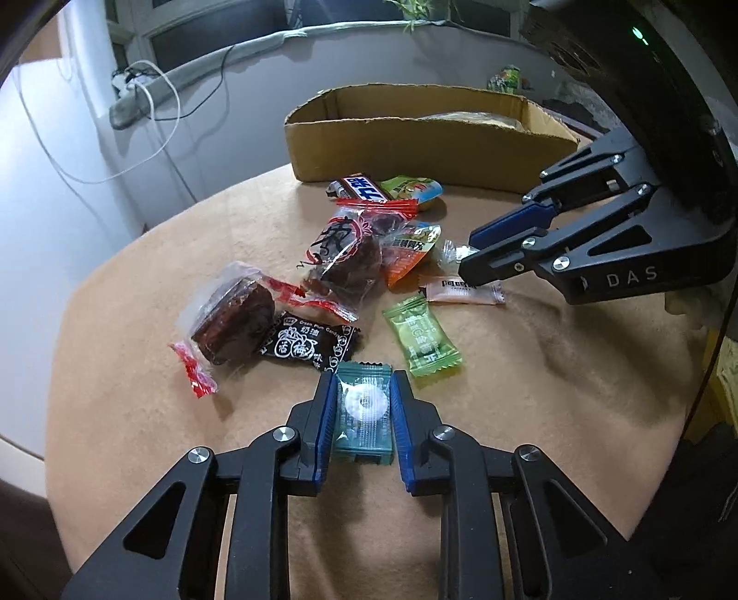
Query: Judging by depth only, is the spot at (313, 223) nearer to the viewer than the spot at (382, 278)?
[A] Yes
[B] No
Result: B
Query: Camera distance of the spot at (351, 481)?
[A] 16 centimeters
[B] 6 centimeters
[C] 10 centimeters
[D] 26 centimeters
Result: C
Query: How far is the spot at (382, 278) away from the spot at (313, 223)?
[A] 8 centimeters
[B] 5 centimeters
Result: A
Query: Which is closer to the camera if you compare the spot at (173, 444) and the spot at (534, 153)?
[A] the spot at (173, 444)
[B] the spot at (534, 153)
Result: A
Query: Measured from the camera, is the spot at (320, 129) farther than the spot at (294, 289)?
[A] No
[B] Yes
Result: B
